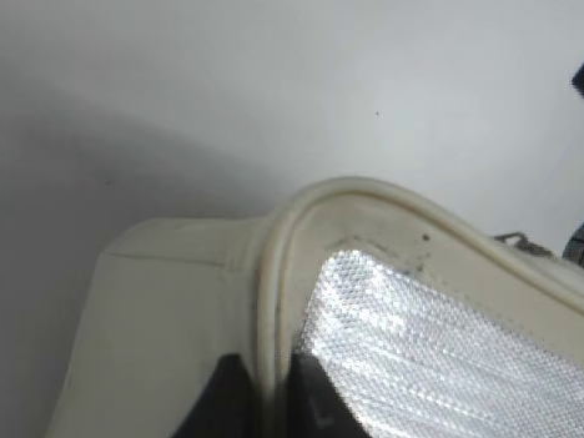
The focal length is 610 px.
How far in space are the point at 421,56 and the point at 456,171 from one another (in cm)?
6.5

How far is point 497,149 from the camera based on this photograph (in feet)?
1.17

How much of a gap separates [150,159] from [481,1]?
0.696 ft

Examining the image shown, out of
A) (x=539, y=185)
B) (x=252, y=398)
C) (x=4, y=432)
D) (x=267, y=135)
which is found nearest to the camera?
(x=252, y=398)

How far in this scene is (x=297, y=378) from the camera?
104 mm

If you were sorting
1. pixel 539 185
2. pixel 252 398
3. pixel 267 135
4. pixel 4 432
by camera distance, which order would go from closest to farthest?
pixel 252 398 < pixel 4 432 < pixel 267 135 < pixel 539 185

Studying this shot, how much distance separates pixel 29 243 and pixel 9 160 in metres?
0.04

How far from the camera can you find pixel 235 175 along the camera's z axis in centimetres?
29.1

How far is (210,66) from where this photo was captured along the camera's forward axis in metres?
0.29

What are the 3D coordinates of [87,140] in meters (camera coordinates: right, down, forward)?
(-0.089, -0.034, 0.263)

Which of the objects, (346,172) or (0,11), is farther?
(346,172)

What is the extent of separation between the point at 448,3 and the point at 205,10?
0.466ft

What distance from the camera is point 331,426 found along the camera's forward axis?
88 millimetres

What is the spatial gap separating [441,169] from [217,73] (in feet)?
0.44

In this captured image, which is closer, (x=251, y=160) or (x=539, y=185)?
(x=251, y=160)

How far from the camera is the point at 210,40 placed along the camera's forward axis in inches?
11.38

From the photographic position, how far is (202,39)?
0.942 ft

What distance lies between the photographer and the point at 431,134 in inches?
13.34

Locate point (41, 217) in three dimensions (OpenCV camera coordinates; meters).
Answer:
(-0.105, -0.001, 0.254)

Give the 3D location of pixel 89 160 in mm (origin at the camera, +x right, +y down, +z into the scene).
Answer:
(-88, -26, 263)

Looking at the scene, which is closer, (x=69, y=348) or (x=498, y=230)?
(x=69, y=348)

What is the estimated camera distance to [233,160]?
0.955 feet

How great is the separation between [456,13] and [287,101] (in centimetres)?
11.8
